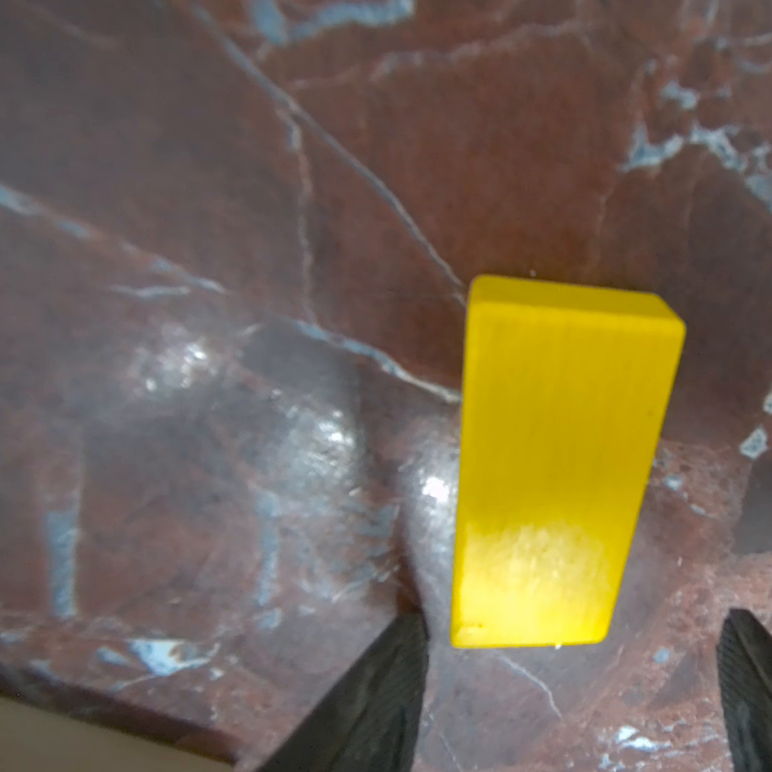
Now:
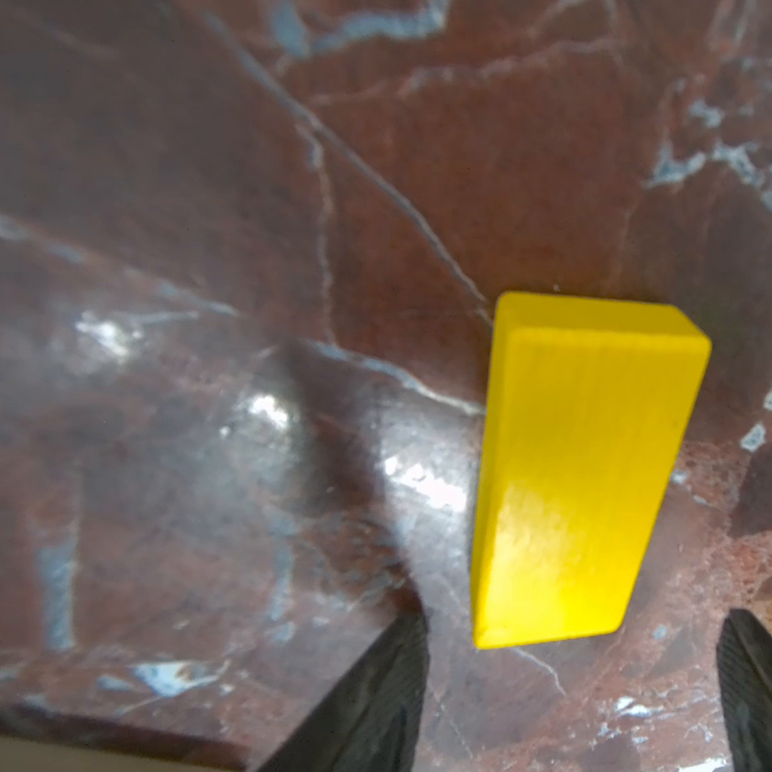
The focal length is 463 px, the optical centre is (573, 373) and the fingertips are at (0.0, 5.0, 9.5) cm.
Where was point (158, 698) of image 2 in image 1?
[152, 676]
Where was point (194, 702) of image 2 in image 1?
[186, 684]
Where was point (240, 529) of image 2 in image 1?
[228, 508]
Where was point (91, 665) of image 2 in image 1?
[91, 636]
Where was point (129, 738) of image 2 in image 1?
[125, 715]
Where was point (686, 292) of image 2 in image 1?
[670, 281]
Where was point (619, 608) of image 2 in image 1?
[603, 615]
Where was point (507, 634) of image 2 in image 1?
[483, 634]
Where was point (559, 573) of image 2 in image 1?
[534, 569]
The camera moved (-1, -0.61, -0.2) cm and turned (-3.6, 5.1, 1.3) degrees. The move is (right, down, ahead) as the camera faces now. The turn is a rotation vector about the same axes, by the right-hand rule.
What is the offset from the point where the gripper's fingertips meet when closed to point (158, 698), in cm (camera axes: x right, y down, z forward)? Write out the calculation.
In image 1: (152, 676)
Lens distortion: small
With the camera's turn undone = (152, 676) rotated by (3.6, -5.1, -1.3) degrees = (97, 671)
Parallax in x = 97 - 158 = -61 px
Pixels from centre = 97 - 573 = -476 px
Depth = (focal length * move right - pixels from centre * move ahead) / parallax = (463 * (-1) - (-476) * (-0.2)) / (-61) = (-463 - 95.2) / (-61) = -558.2 / (-61) = 9.2 cm
Right of the camera: about -8.2 cm
Down from the camera: about 6.0 cm
Offset = (right, down, depth) - fingertips = (-8.2, 6.0, 9.2) - (0.0, 5.0, 9.5) = (-8.2, 1.0, -0.3) cm
If I closed now, would that point be between the fingertips? no
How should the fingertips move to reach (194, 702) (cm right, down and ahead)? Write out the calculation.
In image 1: (186, 684)
Lens distortion: small
With the camera's turn undone = (186, 684) rotated by (3.6, -5.1, -1.3) degrees = (136, 676)
Parallax in x = 136 - 194 = -58 px
Pixels from centre = 136 - 573 = -437 px
Depth = (focal length * move right - pixels from centre * move ahead) / parallax = (463 * (-1) - (-437) * (-0.2)) / (-58) = (-463 - 87.4) / (-58) = -550.4 / (-58) = 9.5 cm
Right of the camera: about -7.8 cm
Down from the camera: about 6.3 cm
Offset = (right, down, depth) - fingertips = (-7.8, 6.3, 9.5) - (0.0, 5.0, 9.5) = (-7.8, 1.3, 0.0) cm
If I closed now, would that point be between the fingertips? no
